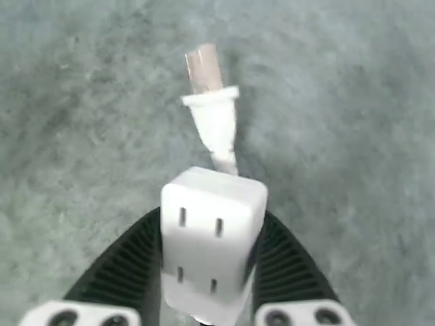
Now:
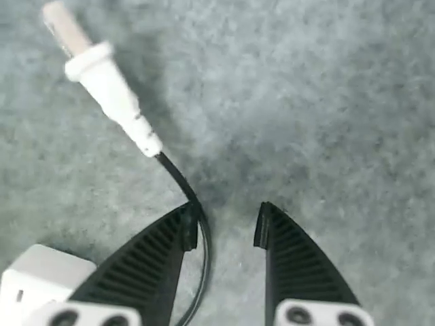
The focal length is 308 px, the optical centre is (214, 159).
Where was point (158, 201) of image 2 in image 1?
hidden
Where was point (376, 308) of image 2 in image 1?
out of view
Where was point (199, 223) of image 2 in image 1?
hidden
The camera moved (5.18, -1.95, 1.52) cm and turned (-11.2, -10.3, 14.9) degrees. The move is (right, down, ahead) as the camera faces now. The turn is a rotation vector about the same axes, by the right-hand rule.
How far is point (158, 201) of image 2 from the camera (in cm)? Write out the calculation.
Same point in image 1: hidden, so can't triangulate
Depth ≈ 13.2 cm
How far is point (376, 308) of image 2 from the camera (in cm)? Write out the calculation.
Same point in image 1: out of view, so can't triangulate
Depth ≈ 14.8 cm
